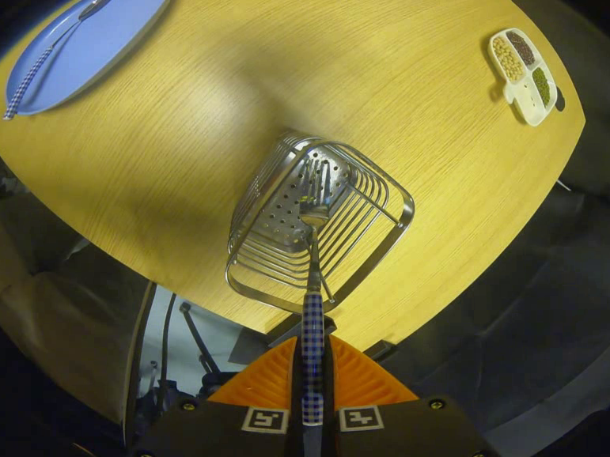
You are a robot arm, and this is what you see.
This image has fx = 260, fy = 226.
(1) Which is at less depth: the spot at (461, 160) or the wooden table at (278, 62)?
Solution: The wooden table at (278, 62), I think.
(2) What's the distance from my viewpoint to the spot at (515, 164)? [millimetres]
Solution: 243 mm, roughly.
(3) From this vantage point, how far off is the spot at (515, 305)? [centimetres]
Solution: Roughly 40.5 cm from the viewpoint.
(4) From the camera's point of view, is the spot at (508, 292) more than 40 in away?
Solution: No
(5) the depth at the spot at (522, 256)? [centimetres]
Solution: Estimated at 41.7 cm.
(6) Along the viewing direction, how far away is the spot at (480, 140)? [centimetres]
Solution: Depth: 22.2 cm.
